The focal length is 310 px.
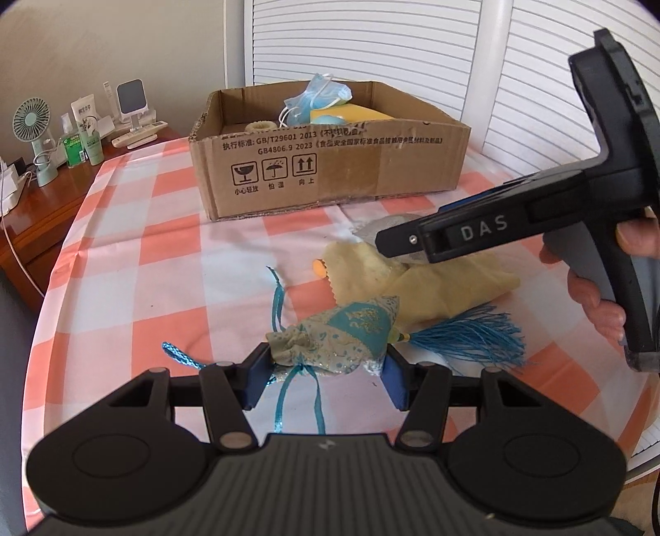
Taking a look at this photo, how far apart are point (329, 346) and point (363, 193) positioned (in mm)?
184

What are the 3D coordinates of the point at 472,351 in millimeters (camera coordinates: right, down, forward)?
(90, 46, 171)

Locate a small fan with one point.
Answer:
(35, 136)

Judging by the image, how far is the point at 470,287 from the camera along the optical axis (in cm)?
19.0

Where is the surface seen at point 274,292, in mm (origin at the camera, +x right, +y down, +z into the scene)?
(-36, 10, 204)

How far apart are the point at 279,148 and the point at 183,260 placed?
0.376 feet

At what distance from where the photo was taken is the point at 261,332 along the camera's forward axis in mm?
182

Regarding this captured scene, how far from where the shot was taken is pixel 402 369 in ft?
0.34

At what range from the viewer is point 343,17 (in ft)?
1.66

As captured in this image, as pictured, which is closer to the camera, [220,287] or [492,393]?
[492,393]

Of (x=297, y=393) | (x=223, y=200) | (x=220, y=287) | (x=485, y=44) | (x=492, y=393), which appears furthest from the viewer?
(x=485, y=44)

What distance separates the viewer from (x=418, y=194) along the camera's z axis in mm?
298

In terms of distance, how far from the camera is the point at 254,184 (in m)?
0.24

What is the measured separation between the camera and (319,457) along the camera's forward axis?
0.179 ft

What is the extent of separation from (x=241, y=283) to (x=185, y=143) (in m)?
0.31

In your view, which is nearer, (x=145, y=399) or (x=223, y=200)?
(x=145, y=399)

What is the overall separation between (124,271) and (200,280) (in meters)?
0.07

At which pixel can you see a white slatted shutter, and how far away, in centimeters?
(532,95), 32.7 centimeters

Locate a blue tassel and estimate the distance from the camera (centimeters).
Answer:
(470, 336), 17.6 centimeters

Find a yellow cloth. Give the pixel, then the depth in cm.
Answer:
(425, 284), 18.5 cm

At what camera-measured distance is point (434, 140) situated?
0.25 metres

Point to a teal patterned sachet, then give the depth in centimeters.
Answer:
(342, 336), 12.8 centimeters

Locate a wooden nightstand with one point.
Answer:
(45, 198)
